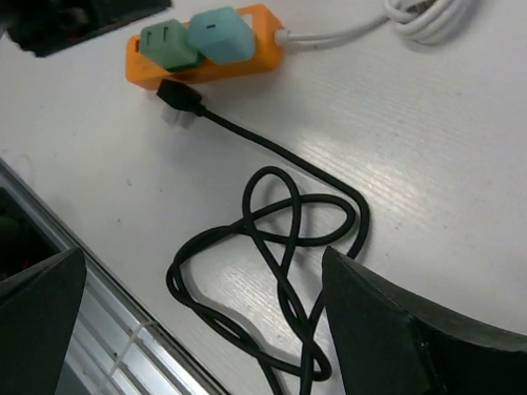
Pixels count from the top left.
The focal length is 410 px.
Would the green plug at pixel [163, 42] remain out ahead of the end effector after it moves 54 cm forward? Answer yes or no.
No.

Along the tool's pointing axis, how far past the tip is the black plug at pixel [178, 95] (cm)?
Something like 24.8 cm.

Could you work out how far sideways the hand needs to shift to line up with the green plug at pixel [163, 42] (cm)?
From here, 4.1 cm left.

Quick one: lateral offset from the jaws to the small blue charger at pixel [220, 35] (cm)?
Just about 0.7 cm right.

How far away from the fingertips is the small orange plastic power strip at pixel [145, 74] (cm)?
It's 31.1 cm.

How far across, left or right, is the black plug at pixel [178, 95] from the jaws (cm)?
It's 3.2 cm left.

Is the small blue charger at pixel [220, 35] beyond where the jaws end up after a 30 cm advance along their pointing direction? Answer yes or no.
No.

